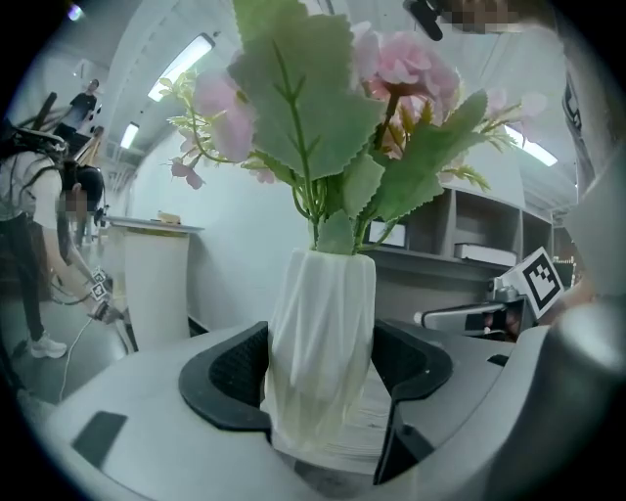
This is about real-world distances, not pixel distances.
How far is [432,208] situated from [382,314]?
1.416 ft

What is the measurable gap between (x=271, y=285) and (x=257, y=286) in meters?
0.078

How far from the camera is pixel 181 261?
0.499 meters

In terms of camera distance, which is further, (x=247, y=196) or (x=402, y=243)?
(x=247, y=196)

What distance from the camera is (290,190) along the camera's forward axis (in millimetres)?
637

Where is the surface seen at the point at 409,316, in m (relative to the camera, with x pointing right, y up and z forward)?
(0.348, -0.246, 0.468)

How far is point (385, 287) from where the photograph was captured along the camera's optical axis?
49.5cm

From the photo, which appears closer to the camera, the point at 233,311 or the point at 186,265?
the point at 186,265

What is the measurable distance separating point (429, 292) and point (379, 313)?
20.6cm

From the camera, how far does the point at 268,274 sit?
0.651 meters

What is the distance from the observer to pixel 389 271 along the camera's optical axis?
0.492 metres

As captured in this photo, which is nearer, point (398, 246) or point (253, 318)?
point (398, 246)

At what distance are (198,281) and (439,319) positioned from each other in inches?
44.18

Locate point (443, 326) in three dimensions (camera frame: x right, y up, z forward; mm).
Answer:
(154, -92, 133)

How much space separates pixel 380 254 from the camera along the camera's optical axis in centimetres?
49.8

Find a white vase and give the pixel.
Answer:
(322, 314)

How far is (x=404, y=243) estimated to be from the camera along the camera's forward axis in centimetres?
46.0

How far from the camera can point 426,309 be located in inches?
17.75
